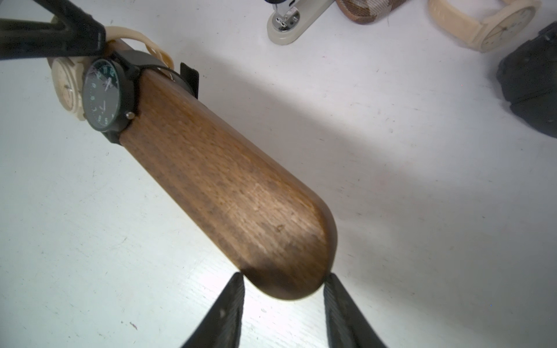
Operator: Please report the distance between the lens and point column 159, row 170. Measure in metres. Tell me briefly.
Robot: Point column 159, row 170 appears at a camera distance of 0.111 m.
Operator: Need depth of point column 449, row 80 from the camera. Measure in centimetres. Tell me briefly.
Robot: The camera is separated from point column 449, row 80 by 16.3 cm.
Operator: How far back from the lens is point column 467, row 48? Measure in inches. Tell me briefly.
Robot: Relative to the camera, point column 467, row 48 sits at a depth of 6.5 in.
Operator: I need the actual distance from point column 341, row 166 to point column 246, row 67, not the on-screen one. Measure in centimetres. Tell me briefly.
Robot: Between point column 341, row 166 and point column 246, row 67, the distance is 13.9 cm.
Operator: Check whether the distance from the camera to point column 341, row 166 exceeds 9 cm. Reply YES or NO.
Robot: YES
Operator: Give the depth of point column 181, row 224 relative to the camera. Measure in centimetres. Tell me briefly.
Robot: In this image, the depth of point column 181, row 224 is roughly 19.0 cm.
